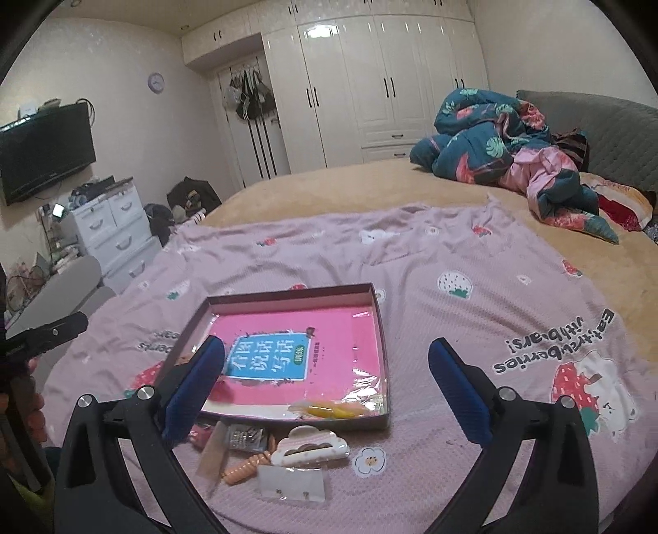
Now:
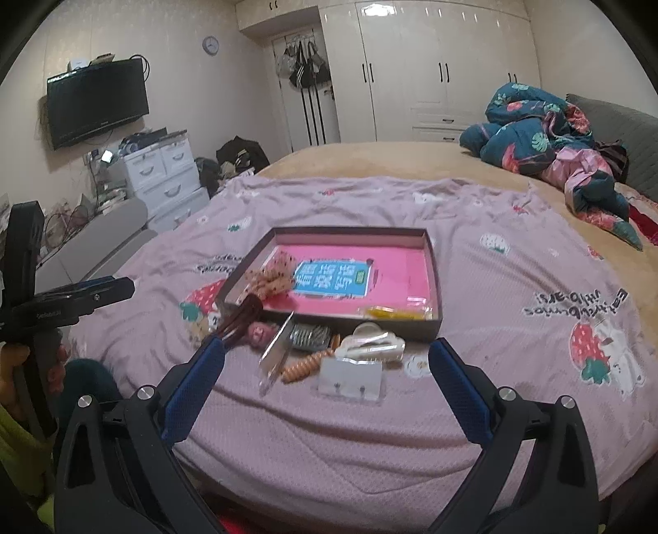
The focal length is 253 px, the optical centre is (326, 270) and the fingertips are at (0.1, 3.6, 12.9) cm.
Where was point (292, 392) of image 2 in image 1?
[237, 494]
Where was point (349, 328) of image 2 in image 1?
[286, 428]
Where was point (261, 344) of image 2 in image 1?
[199, 444]
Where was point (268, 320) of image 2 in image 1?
[204, 418]
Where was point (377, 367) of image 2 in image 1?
[317, 474]
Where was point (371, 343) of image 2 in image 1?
[309, 445]
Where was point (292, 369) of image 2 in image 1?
[231, 473]
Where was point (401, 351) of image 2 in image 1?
[343, 452]
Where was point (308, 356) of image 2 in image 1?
[246, 460]
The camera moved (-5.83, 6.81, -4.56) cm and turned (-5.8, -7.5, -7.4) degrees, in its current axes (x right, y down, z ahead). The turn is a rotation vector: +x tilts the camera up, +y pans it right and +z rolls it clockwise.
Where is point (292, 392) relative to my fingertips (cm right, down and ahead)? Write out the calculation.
Same point in image 1: (237, 494)
Lens distortion: too large to triangulate
Depth by eye ≈ 24.7 cm
Right of the camera ≈ -3.6 cm
Down from the camera ≈ 13.1 cm
From the fingertips = (right, down, depth) - fingertips = (-3.6, 13.1, 24.7) - (0.1, 3.6, 12.9) = (-3.7, 9.5, 11.8) cm
Is that point where the fingertips would close? no
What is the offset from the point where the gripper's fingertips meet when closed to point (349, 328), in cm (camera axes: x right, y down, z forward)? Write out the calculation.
Same point in image 1: (286, 428)
Lens distortion: too large to triangulate
Depth by eye ≈ 28.6 cm
Right of the camera ≈ 2.7 cm
Down from the camera ≈ 6.7 cm
From the fingertips = (right, down, depth) - fingertips = (2.7, 6.7, 28.6) - (0.1, 3.6, 12.9) = (2.6, 3.1, 15.7) cm
Is that point where the fingertips would close? no
